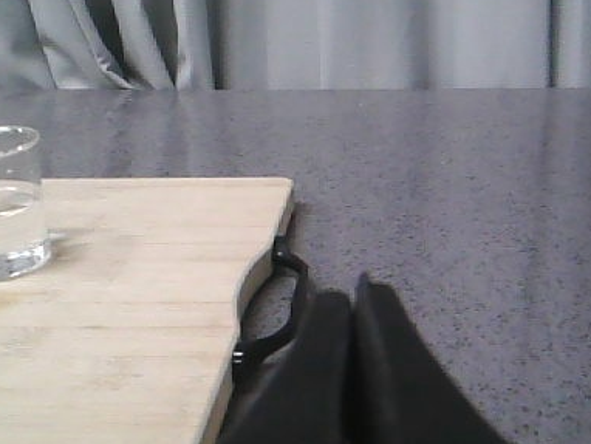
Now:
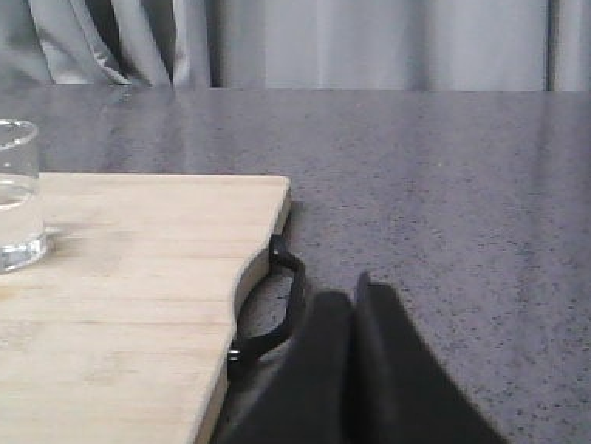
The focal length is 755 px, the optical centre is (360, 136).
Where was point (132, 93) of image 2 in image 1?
[134, 97]
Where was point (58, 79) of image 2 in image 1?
[60, 85]
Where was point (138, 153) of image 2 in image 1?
[141, 157]
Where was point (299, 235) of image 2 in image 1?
[302, 237]
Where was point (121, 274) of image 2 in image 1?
[125, 278]
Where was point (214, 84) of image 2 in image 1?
[217, 86]
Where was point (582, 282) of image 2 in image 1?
[586, 278]
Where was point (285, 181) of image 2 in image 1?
[288, 183]
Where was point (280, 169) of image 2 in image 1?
[283, 170]
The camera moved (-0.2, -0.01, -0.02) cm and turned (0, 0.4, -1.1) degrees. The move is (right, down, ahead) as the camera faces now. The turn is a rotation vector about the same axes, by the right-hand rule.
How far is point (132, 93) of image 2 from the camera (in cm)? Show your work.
In image 1: (134, 97)
Lens distortion: small
Without the rotation = (134, 97) rotated by (0, -0.4, 1.1) degrees = (129, 93)
Disparity in x = 129 - 132 = -3 px, too small to triangulate
Depth by eye ≈ 76.5 cm
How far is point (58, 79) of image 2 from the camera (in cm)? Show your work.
In image 1: (60, 85)
Lens distortion: small
Without the rotation = (60, 85) rotated by (0, -0.4, 1.1) degrees = (55, 79)
Disparity in x = 55 - 58 = -3 px, too small to triangulate
Depth by eye ≈ 80.4 cm
